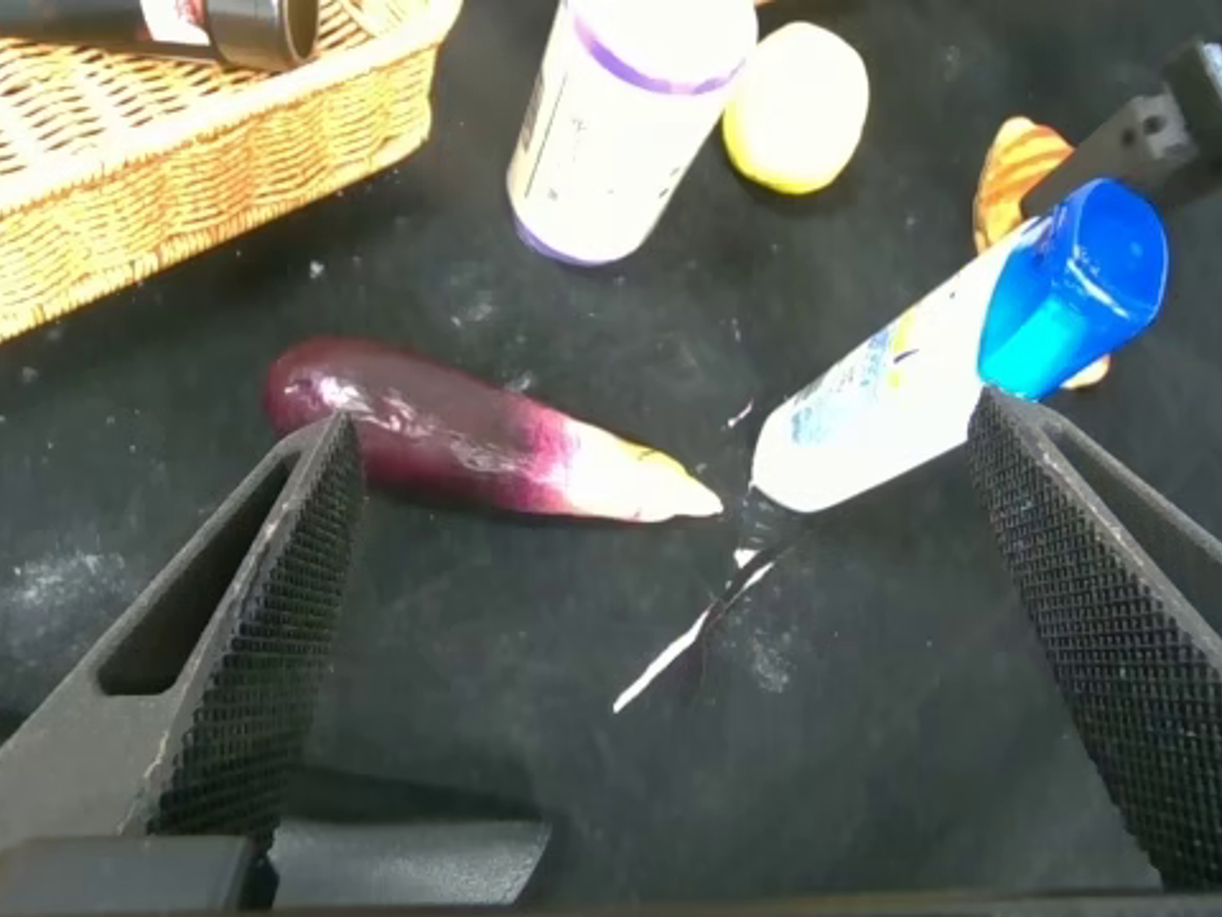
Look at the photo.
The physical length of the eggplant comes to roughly 6in.
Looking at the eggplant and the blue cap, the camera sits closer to the blue cap.
